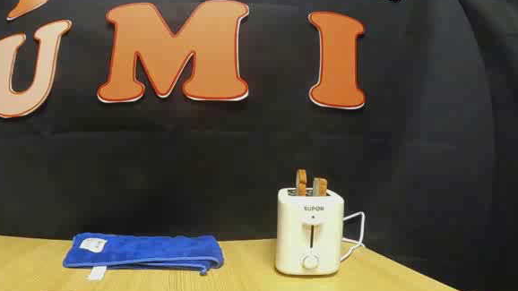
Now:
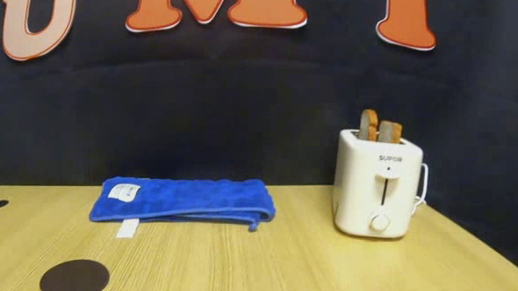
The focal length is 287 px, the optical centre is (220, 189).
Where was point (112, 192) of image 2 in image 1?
[82, 245]
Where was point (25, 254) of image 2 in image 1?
[9, 289]
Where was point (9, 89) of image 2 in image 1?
out of view
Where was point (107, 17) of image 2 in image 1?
[82, 85]
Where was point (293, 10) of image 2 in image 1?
[237, 83]
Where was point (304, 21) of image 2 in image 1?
[245, 93]
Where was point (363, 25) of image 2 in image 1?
[298, 90]
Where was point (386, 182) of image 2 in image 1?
[312, 228]
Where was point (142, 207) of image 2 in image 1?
[109, 256]
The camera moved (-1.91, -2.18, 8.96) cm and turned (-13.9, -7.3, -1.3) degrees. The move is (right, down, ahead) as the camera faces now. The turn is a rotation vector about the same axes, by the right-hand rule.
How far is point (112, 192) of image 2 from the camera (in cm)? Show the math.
Match in image 1: (82, 245)
Lens distortion: too large to triangulate
Depth by eye ≈ 52.3 cm
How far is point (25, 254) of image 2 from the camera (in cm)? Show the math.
Match in image 1: (9, 289)
Lens distortion: too large to triangulate
Depth by eye ≈ 34.1 cm
